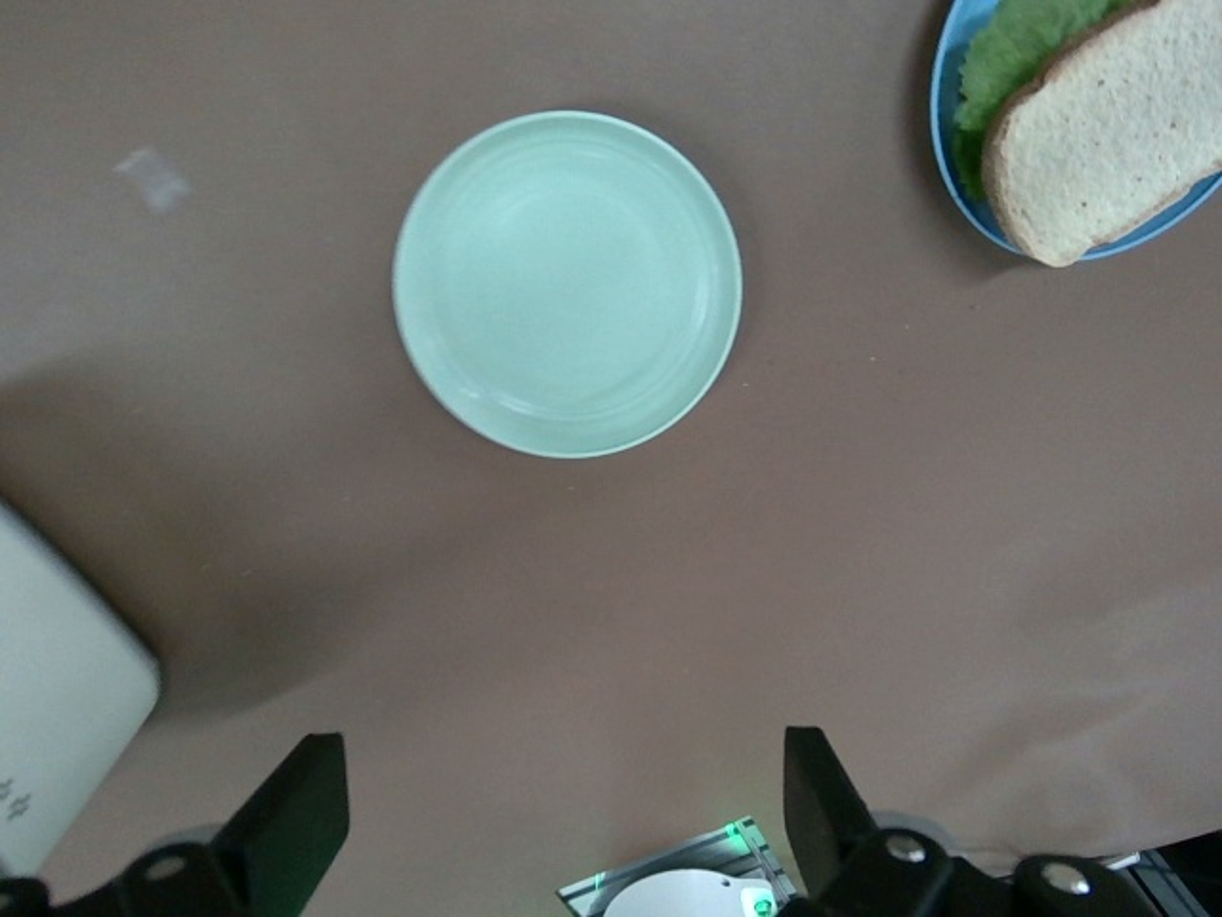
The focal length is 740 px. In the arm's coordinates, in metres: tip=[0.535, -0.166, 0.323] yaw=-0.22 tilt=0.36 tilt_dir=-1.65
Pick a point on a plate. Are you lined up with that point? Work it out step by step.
Plate: at (569, 276)
Where the gripper would land: (570, 343)
Offset right in the image ≈ 0.002 m
Offset up in the image ≈ 0.040 m
Image right, in the arm's axes = (cos(yaw), sin(yaw)) = (cos(-0.22), sin(-0.22)) = (0.976, -0.218)
Image up, in the arm's axes = (-sin(yaw), cos(yaw)) = (0.218, 0.976)
Move = offset right · image right + offset up · image up = 0.002 · (0.976, -0.218) + 0.040 · (0.218, 0.976) = (0.011, 0.039) m
Target = tip + move = (0.535, -0.166) + (0.011, 0.039) = (0.546, -0.127) m
Distance to move = √(0.011² + 0.039²) = 0.041 m
Lined up (within 0.02 m)? 0.041 ≥ 0.02, so no
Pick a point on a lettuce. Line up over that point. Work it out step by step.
Lettuce: at (1024, 33)
Where the gripper would land: (570, 343)
Offset right in the image ≈ 0.245 m
Offset up in the image ≈ 0.163 m
Image right, in the arm's axes = (cos(yaw), sin(yaw)) = (cos(-0.22), sin(-0.22)) = (0.976, -0.218)
Image up, in the arm's axes = (-sin(yaw), cos(yaw)) = (0.218, 0.976)
Move = offset right · image right + offset up · image up = 0.245 · (0.976, -0.218) + 0.163 · (0.218, 0.976) = (0.275, 0.106) m
Target = tip + move = (0.535, -0.166) + (0.275, 0.106) = (0.810, -0.060) m
Distance to move = √(0.275² + 0.106²) = 0.295 m
Lined up to begin with (within 0.02 m)? 0.295 ≥ 0.02, so no
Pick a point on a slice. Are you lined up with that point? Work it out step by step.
Slice: at (1114, 132)
Where the gripper would land: (570, 343)
Offset right in the image ≈ 0.292 m
Offset up in the image ≈ 0.115 m
Image right, in the arm's axes = (cos(yaw), sin(yaw)) = (cos(-0.22), sin(-0.22)) = (0.976, -0.218)
Image up, in the arm's axes = (-sin(yaw), cos(yaw)) = (0.218, 0.976)
Move = offset right · image right + offset up · image up = 0.292 · (0.976, -0.218) + 0.115 · (0.218, 0.976) = (0.310, 0.049) m
Target = tip + move = (0.535, -0.166) + (0.310, 0.049) = (0.845, -0.117) m
Distance to move = √(0.310² + 0.049²) = 0.314 m
Lined up (within 0.02 m)? 0.314 ≥ 0.02, so no
